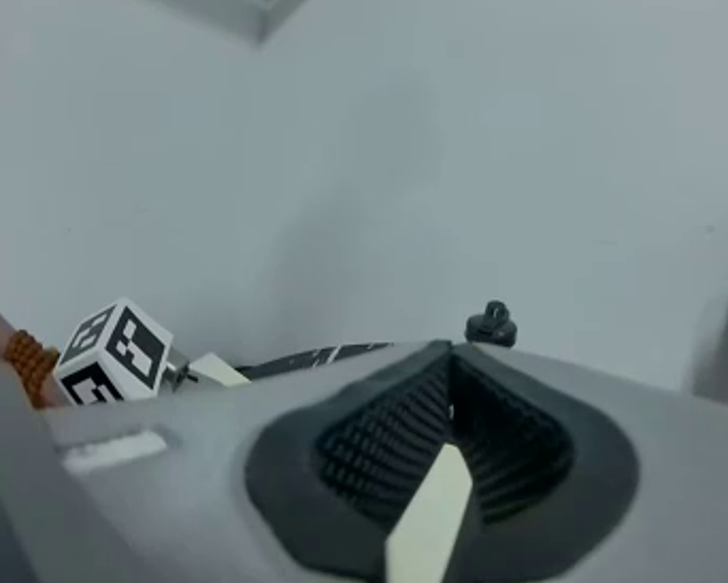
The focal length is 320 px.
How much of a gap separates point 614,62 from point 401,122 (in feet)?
2.144

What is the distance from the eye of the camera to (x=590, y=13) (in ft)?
1.636

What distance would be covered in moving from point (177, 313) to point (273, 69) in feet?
3.251

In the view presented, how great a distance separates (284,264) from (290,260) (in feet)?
0.126

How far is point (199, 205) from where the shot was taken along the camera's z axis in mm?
1157

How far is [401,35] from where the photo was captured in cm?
78.6

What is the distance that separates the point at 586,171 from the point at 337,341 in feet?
3.291

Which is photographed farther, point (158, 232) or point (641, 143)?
point (158, 232)

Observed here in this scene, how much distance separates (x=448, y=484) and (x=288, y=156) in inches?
43.09

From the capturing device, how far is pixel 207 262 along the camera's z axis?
49.89 inches

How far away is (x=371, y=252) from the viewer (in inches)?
41.60

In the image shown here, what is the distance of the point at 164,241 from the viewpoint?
1085 mm

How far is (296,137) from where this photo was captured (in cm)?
108.1

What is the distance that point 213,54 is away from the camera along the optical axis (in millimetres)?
950

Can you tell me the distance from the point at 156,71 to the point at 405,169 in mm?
875

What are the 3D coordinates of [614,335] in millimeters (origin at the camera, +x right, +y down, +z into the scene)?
(681, 169, 762)

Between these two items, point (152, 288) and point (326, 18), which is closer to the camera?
point (326, 18)

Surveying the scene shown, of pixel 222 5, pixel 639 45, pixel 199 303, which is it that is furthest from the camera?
pixel 199 303

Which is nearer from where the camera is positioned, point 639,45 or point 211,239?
point 639,45

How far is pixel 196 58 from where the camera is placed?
2.976 ft

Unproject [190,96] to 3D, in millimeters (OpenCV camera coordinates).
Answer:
(-643, -619, 958)

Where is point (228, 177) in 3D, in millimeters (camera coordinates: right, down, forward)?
(-554, -420, 1226)

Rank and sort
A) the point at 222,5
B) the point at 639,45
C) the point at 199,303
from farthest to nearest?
the point at 199,303
the point at 222,5
the point at 639,45
